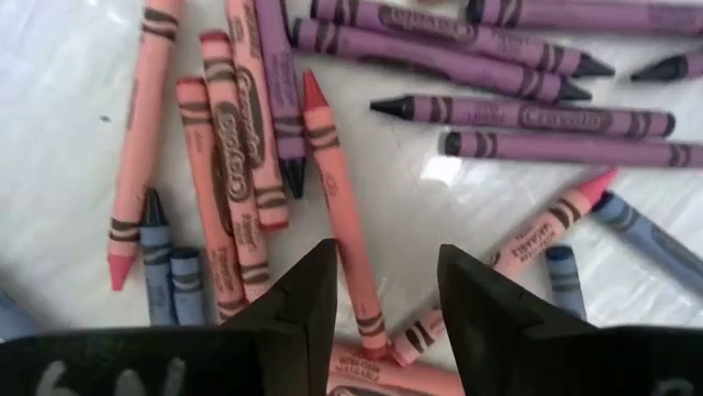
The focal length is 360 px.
In camera-relative terms, what left/right, up/down and forward/back movement carries the pink crayon at (121,241) to the position of the blue crayon at (613,210)?
=> 5.9 inches to the right, 0.3 inches up and 0.4 inches forward
To end up at the dark blue-grey crayon at (187,268), should the blue crayon at (613,210) be nudged left or right?
=> Left
